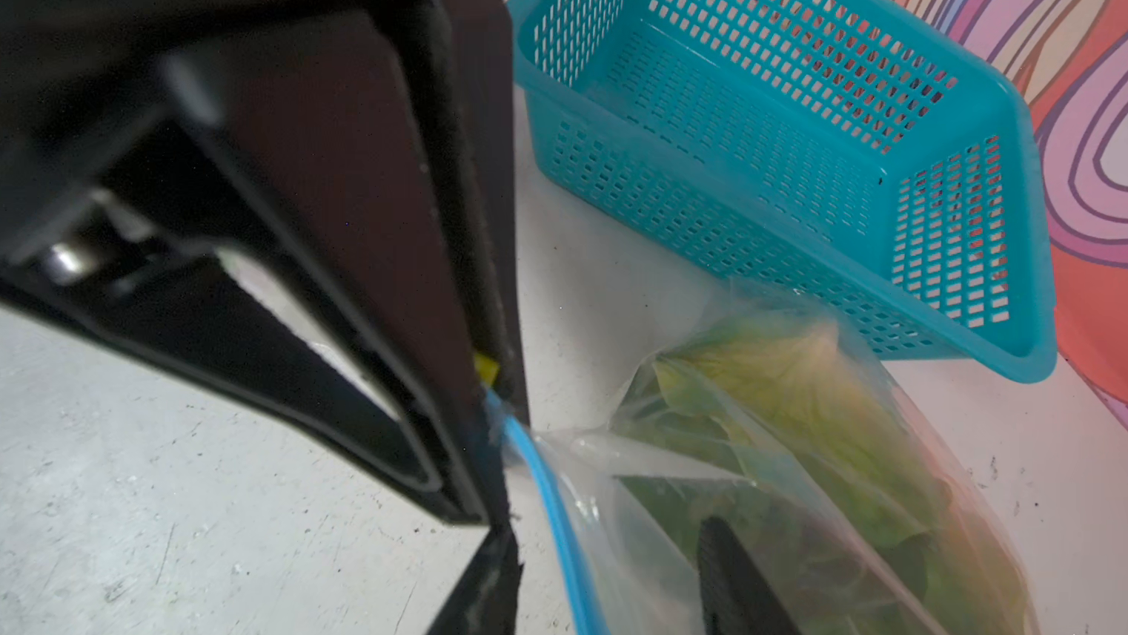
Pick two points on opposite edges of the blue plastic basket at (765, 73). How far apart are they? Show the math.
Actual size ≈ 24.8 cm
Edges: (723, 275), (894, 4)
Size in pixels = √((894 - 723)² + (275 - 4)²) = 320 px
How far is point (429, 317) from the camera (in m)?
0.073
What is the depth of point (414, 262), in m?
0.070
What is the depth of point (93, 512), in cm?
21.1
